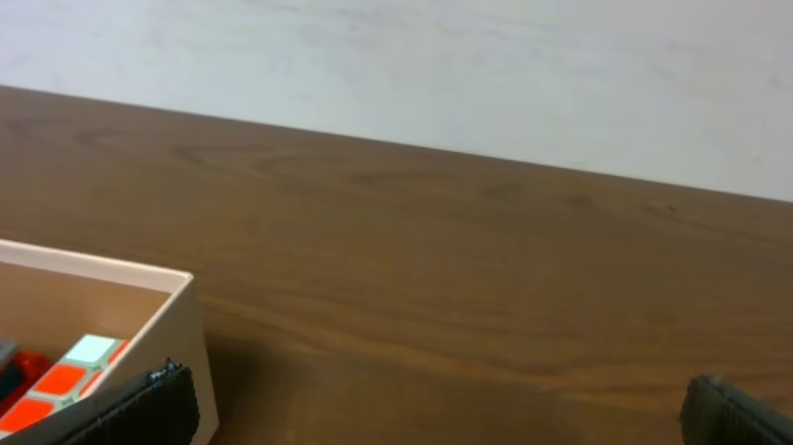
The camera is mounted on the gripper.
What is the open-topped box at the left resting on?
A brown wooden surface

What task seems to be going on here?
Possibly picking items from or placing them into a box

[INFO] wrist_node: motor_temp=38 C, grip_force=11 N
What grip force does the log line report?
The log line reports a grip force of 11 N.

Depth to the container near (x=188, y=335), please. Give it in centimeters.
22.5

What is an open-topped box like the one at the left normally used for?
It is normally used for holding or storing things.

